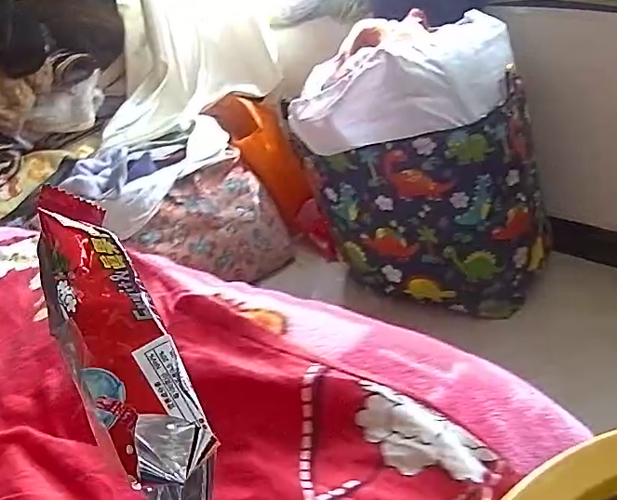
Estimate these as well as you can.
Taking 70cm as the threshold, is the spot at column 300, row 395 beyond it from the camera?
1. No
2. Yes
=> 1
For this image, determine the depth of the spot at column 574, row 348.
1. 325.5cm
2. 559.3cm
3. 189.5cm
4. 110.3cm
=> 4
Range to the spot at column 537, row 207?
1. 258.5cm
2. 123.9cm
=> 2
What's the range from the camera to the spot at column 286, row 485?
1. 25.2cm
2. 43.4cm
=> 1
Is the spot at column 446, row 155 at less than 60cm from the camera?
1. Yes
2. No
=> 2
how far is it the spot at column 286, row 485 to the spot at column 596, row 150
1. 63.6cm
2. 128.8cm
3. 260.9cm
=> 2
